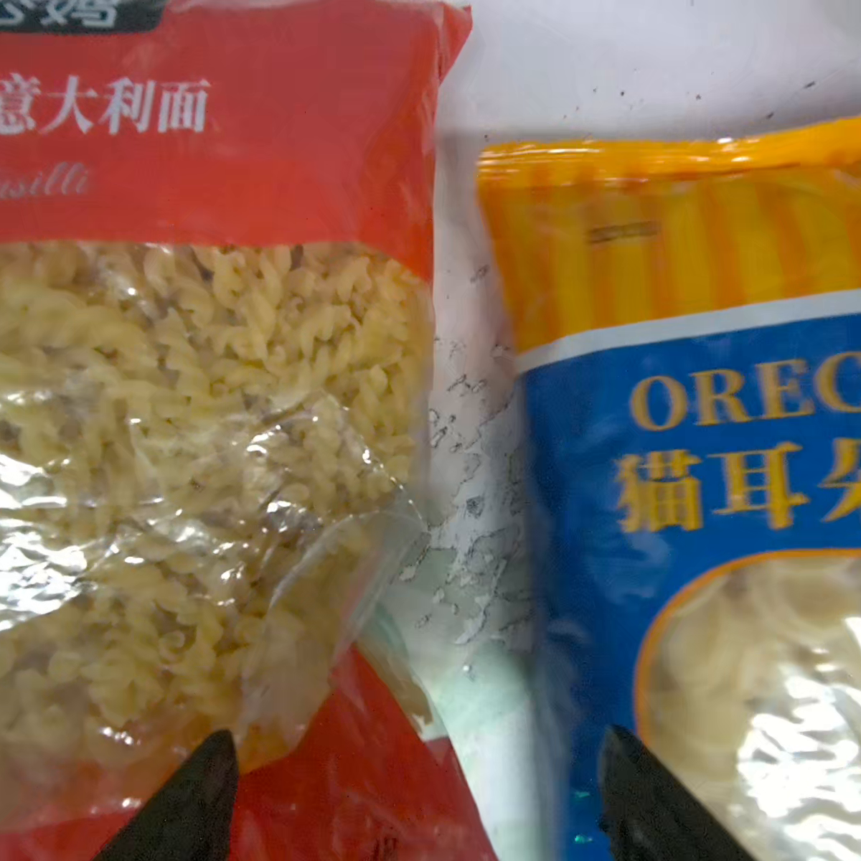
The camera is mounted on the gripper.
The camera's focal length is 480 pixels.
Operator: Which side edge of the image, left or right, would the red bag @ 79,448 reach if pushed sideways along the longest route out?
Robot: right
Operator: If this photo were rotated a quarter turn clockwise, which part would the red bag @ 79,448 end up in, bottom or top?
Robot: top
